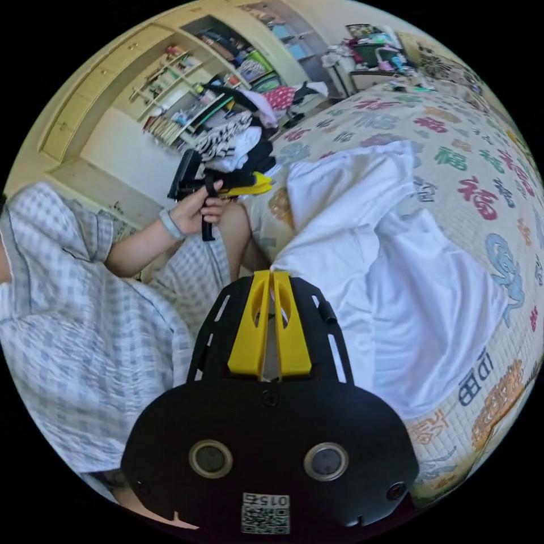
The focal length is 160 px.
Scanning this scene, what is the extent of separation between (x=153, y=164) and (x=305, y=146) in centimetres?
296.2

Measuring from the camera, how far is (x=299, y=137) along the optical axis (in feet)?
1.50

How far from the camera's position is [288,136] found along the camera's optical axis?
1.684 ft

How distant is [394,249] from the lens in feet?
0.61

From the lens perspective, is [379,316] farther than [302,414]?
Yes

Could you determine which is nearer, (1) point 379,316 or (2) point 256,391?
(2) point 256,391

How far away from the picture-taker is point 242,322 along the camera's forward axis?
3.07 inches

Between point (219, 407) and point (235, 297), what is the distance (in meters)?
0.06

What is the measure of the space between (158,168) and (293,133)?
9.180 ft

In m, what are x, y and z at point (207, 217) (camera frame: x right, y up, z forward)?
(-0.113, 0.107, 0.267)

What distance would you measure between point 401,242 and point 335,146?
35.3cm

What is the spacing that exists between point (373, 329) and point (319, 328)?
152 millimetres

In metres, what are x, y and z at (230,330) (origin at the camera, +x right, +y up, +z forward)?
(-0.019, -0.026, 0.074)

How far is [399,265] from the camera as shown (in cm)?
17.8

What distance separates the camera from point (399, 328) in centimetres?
15.7

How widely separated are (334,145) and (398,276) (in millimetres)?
407

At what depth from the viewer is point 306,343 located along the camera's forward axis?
68 mm

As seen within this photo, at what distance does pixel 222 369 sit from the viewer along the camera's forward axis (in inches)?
2.31

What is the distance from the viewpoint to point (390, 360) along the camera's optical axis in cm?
14.9

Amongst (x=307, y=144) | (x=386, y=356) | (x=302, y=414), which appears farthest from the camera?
(x=307, y=144)

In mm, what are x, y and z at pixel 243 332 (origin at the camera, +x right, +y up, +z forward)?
(-12, -27, 74)

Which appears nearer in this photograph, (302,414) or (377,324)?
(302,414)

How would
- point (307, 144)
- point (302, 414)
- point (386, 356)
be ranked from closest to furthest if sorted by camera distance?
point (302, 414), point (386, 356), point (307, 144)
